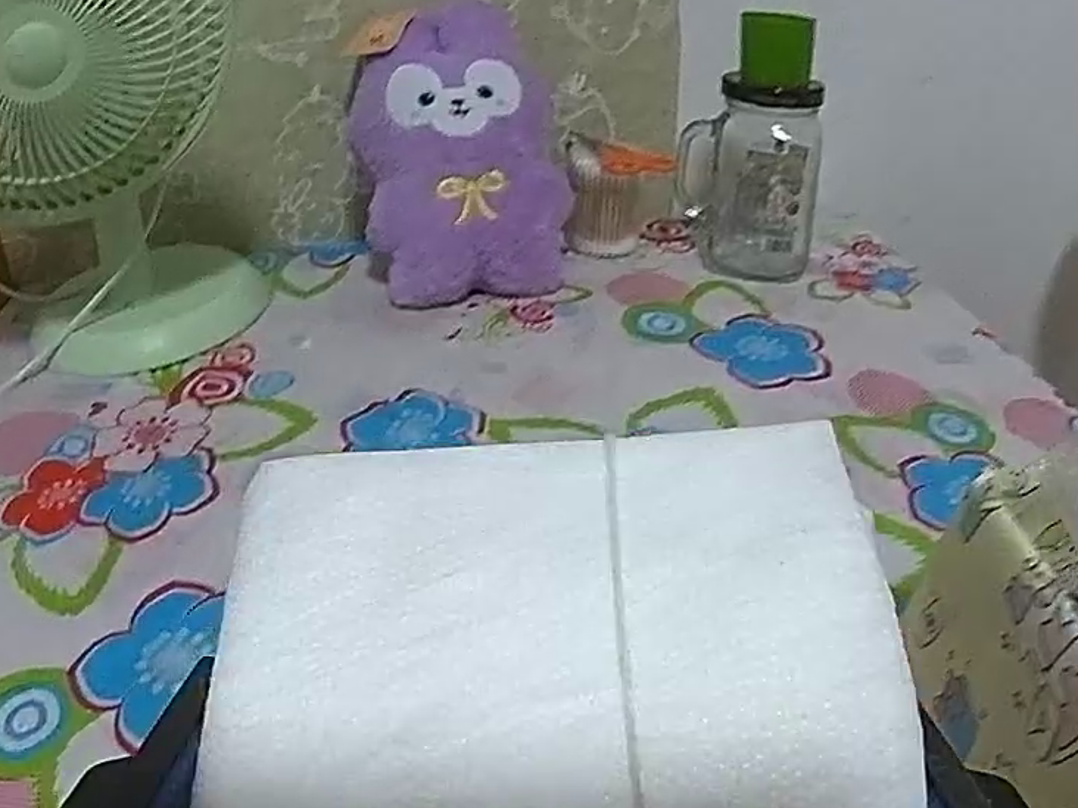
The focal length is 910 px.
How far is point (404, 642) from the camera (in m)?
0.097
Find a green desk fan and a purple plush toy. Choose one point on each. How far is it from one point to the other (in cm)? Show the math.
Green desk fan: at (46, 18), depth ≈ 37.2 cm
Purple plush toy: at (446, 124), depth ≈ 57.1 cm
Difference in the image plane ≈ 18.7 cm
Depth difference = 57.1 − 37.2 = 19.9 cm
Straight-line distance = √(difference in the image plane² + depth difference²) = √(18.7² + 19.9²) = 27.3 cm
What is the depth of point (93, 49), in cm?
39.4
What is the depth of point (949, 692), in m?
0.273
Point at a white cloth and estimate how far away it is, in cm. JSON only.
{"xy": [570, 716], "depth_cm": 8.9}
